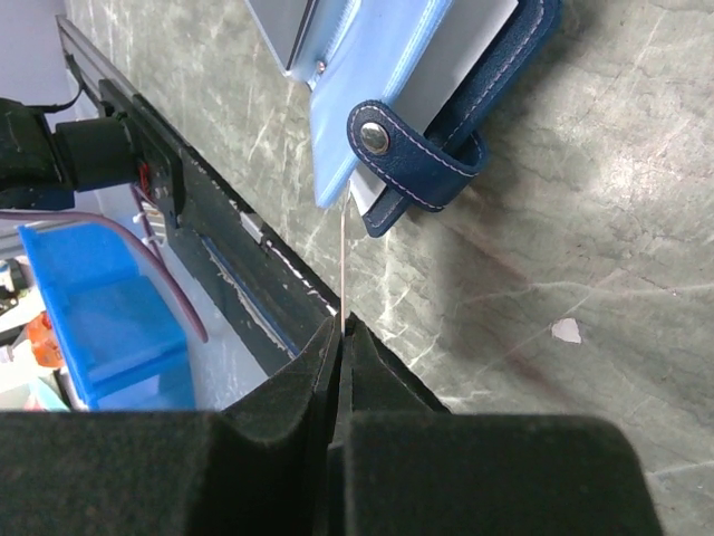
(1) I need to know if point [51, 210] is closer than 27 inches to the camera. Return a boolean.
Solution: true
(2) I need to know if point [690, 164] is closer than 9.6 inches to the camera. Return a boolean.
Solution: true
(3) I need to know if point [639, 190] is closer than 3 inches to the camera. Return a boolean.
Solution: false
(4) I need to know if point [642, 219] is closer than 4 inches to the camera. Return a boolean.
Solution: false
